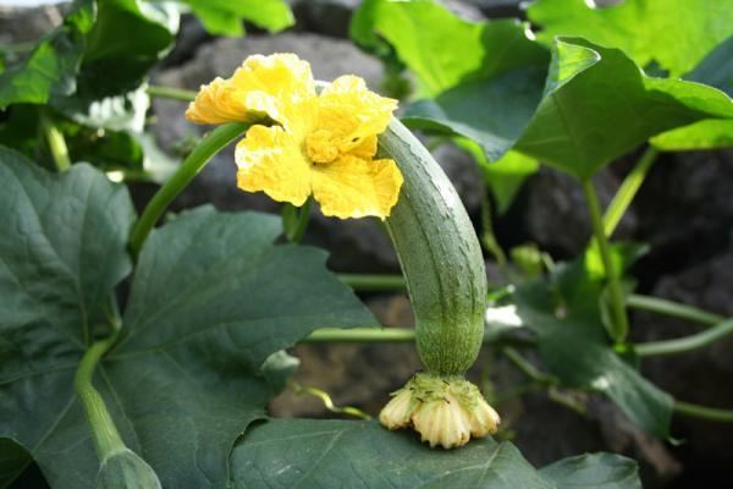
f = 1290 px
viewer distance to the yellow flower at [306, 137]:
73.6 cm
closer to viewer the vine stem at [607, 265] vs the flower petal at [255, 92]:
the flower petal
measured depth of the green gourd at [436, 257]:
74.2 cm
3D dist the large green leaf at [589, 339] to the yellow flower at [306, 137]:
41.6 cm
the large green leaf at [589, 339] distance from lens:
106.2 cm
